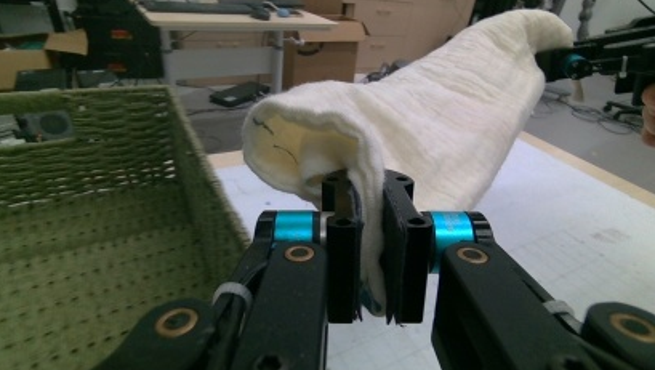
pixel column 335, row 50 distance to camera (metres):
2.453
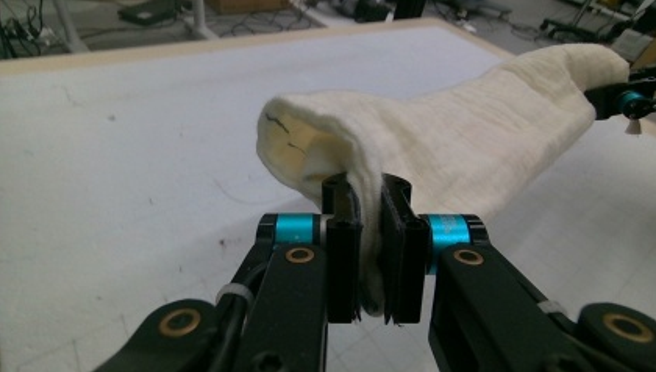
the cloth at pixel column 467, row 139 distance to camera (metres):
0.171
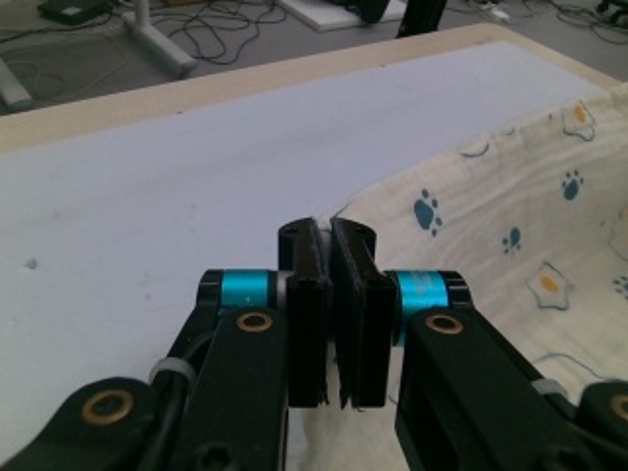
the cloth at pixel column 552, row 256 distance to camera (metres):
0.231
